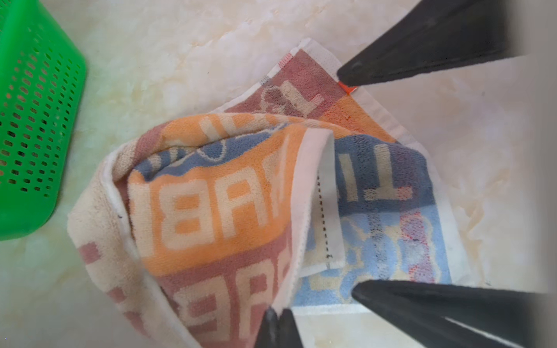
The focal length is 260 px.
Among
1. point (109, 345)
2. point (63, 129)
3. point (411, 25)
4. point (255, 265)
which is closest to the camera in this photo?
point (411, 25)

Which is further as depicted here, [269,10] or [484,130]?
[269,10]

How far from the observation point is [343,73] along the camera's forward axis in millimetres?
113

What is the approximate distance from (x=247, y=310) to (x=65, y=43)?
0.293 metres

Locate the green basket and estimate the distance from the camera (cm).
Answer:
[32, 103], 22.0 cm

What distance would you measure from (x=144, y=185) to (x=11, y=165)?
0.132m

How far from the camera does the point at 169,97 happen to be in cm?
27.2

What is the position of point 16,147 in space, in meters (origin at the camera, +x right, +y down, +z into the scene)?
(-0.208, -0.019, 0.206)

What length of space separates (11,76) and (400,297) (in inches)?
10.98

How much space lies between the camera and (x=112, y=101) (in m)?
0.281

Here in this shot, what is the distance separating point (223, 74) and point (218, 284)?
0.630 feet

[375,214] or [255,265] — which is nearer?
[255,265]

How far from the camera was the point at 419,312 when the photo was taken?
94 mm

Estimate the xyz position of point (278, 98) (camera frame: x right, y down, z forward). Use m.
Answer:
(0.000, -0.067, 0.250)

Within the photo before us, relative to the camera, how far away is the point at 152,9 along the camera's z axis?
0.307m

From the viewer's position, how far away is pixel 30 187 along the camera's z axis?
221 mm

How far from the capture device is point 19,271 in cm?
24.6

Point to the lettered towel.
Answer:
(220, 200)

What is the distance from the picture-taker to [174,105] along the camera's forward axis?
268 mm
